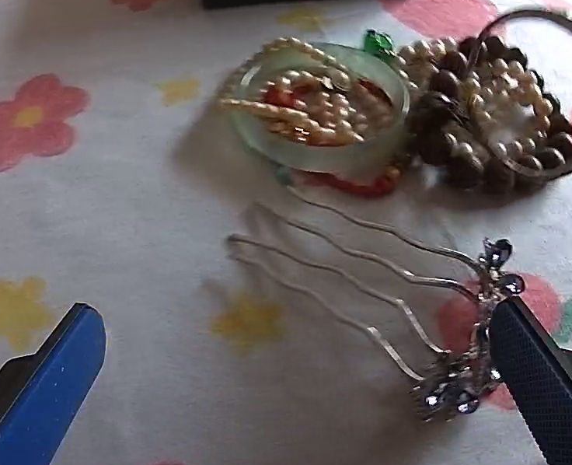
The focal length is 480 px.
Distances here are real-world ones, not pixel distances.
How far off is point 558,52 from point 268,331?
230 millimetres

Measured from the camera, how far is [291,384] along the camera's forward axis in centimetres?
13.0

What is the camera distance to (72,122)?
7.01 inches

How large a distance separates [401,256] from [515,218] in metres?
0.051

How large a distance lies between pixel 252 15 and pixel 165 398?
186 mm

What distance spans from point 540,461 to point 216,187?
0.458 ft

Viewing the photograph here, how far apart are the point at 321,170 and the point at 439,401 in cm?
8.8

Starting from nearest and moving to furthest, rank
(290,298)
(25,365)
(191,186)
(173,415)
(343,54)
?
1. (25,365)
2. (173,415)
3. (290,298)
4. (191,186)
5. (343,54)

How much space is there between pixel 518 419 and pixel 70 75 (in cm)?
22.2

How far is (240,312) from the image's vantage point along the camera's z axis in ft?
0.461

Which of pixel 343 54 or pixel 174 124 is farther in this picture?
pixel 343 54

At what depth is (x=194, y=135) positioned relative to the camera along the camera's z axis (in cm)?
17.8

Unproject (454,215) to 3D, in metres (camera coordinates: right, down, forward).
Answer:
(0.060, -0.005, 0.164)

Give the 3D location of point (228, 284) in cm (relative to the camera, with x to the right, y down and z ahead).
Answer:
(-1.8, 1.6, 14.5)

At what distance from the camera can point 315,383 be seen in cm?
13.0

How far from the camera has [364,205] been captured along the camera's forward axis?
0.164m

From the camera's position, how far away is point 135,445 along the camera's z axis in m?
0.117

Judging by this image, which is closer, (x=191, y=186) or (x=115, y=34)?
(x=191, y=186)

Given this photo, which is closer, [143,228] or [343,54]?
[143,228]

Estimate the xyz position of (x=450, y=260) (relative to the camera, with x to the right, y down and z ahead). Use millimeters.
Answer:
(55, 10, 154)

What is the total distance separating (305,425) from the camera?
0.404ft

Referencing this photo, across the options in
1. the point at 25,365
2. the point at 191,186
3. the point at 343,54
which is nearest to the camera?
the point at 25,365

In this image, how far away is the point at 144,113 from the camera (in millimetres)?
182
